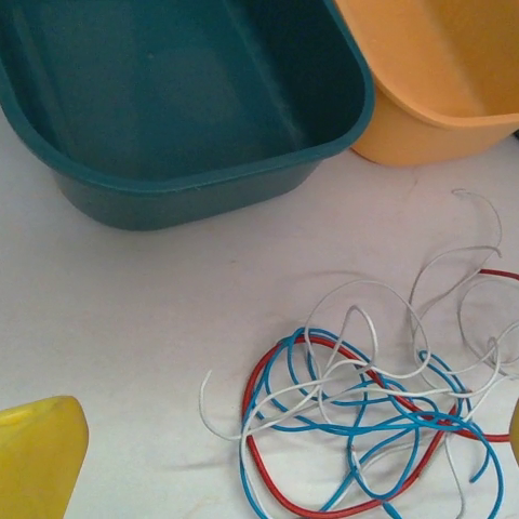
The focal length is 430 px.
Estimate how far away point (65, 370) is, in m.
0.181
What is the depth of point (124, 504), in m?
0.171
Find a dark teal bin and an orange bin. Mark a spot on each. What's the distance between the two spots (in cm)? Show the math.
Dark teal bin: pixel (173, 112), depth ≈ 24.2 cm
Orange bin: pixel (466, 70), depth ≈ 33.7 cm
Difference across the image ≈ 21.8 cm
Depth difference = 33.7 − 24.2 = 9.5 cm
Total distance = √(difference across the image² + depth difference²) = √(21.8² + 9.5²) = 23.8 cm
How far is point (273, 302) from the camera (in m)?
0.224
